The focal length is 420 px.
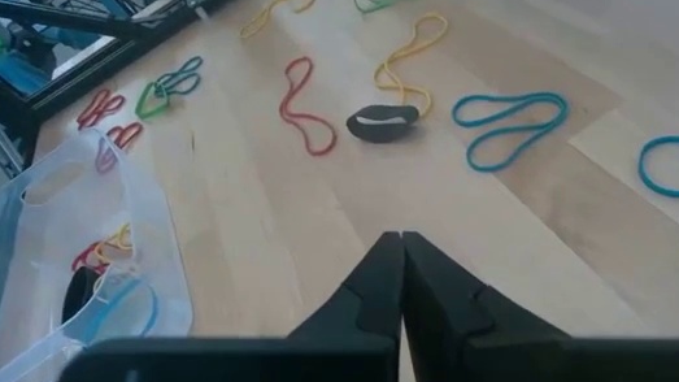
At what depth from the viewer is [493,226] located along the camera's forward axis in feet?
0.789

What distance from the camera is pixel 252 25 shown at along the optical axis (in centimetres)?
54.7

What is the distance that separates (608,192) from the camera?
22.3cm

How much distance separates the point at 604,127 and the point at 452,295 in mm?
232

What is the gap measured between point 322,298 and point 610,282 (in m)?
0.158

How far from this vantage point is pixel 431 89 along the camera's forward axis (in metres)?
0.332

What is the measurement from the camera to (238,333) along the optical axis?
0.901 ft

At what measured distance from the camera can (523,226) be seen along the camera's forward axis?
0.763ft

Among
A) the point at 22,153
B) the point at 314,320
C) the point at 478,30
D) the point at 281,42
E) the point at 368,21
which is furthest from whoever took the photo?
the point at 22,153

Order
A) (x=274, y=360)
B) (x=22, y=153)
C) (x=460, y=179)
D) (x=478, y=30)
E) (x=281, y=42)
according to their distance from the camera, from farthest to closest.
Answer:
(x=22, y=153) → (x=281, y=42) → (x=478, y=30) → (x=460, y=179) → (x=274, y=360)

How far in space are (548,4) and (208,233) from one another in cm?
33.2

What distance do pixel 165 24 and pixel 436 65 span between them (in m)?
0.461

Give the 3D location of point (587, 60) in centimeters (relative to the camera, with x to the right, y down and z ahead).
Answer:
(17.3, -9.1, 28.2)

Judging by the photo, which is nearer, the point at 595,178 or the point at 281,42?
the point at 595,178

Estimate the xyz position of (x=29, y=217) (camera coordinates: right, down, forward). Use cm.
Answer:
(-34.6, 3.0, 48.8)

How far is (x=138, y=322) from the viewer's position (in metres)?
0.314

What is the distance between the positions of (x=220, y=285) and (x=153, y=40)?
1.566ft

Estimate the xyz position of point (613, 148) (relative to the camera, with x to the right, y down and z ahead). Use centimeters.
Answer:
(16.0, -2.5, 23.6)

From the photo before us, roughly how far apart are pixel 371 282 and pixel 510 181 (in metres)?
0.206

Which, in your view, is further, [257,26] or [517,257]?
[257,26]

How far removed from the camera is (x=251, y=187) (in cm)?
35.5

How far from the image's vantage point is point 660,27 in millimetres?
271

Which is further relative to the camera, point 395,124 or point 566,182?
point 395,124
